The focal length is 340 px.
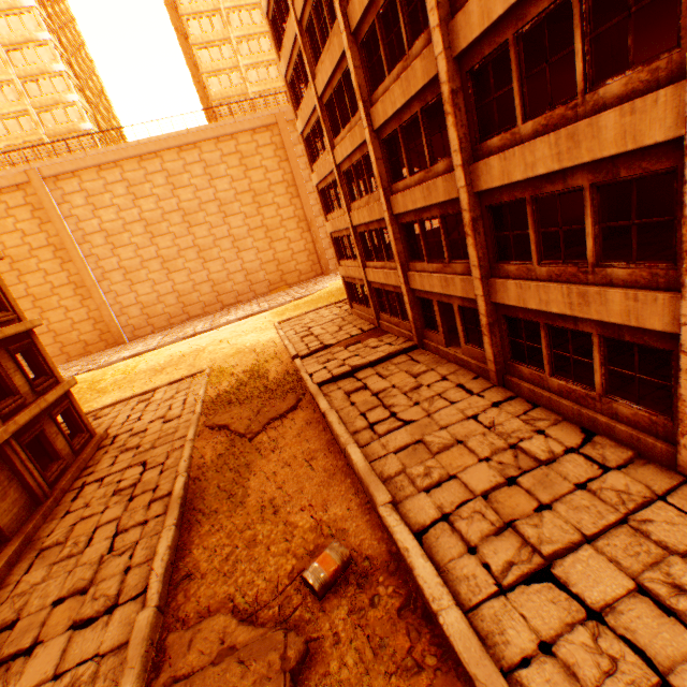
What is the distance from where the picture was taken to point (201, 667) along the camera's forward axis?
5.79 meters

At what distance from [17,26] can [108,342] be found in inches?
1399

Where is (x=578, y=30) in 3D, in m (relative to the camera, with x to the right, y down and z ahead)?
(3.82, -5.10, 5.60)

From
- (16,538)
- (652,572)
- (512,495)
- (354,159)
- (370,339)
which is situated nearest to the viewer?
(652,572)

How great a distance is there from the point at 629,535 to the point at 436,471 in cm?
352

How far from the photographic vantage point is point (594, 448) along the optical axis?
752 centimetres

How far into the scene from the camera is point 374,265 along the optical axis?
58.4 feet

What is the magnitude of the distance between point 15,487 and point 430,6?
18721 mm

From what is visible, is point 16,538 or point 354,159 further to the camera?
point 354,159

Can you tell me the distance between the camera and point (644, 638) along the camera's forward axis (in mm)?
4480

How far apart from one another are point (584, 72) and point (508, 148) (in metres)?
1.94

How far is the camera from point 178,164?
120 ft

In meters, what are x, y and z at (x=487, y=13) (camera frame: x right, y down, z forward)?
(2.87, -6.55, 6.82)

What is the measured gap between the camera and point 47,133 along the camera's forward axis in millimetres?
39812

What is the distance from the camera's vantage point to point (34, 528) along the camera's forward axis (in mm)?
11422

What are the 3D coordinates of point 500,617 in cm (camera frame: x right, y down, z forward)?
(234, 408, 511)

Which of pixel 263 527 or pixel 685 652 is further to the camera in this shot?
pixel 263 527

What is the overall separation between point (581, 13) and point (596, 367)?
642cm

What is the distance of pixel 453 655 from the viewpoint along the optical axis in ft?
16.1

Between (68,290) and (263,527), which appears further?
(68,290)

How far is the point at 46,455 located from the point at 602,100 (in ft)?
77.7

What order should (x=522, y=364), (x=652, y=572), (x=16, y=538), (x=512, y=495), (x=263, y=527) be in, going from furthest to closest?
(x=16, y=538), (x=522, y=364), (x=263, y=527), (x=512, y=495), (x=652, y=572)

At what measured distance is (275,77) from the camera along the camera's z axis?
45.3 m
